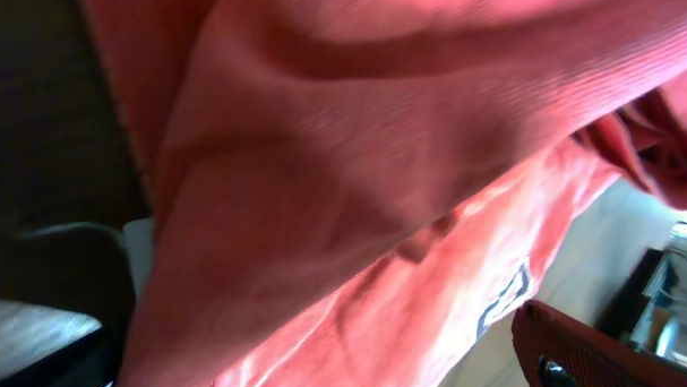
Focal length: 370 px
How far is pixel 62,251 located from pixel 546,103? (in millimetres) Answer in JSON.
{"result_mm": 111}
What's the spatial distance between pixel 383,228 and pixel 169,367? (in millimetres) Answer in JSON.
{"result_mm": 53}
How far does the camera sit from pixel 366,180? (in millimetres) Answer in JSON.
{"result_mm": 76}
